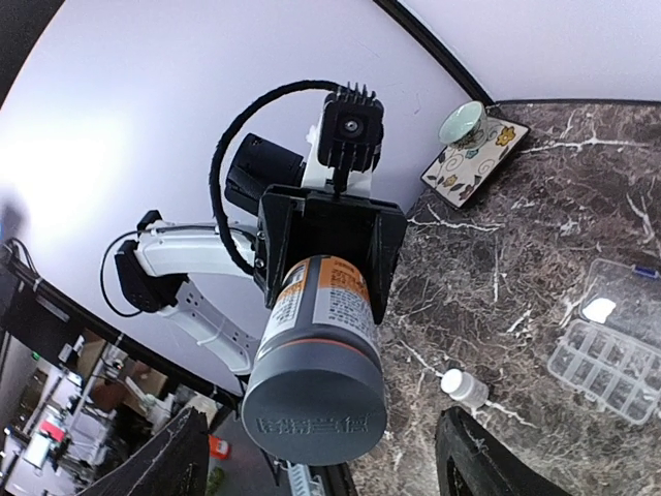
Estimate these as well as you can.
The camera sees the spot at <506, 53> at a depth of 55.6 cm.
Along the camera's viewing axis, the spot at <619, 286> is 28.7 cm out.
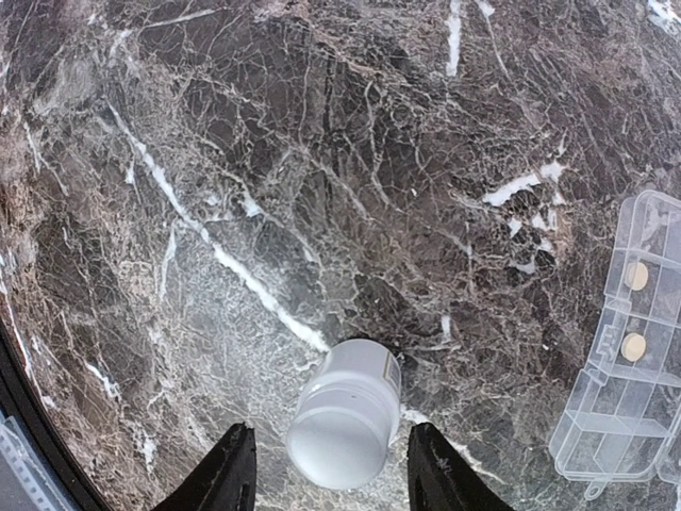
The camera sees the spot at <209, 221> at a depth of 15.6 cm.
Along the camera's viewing axis, the spot at <117, 267> is 16.7 cm out.
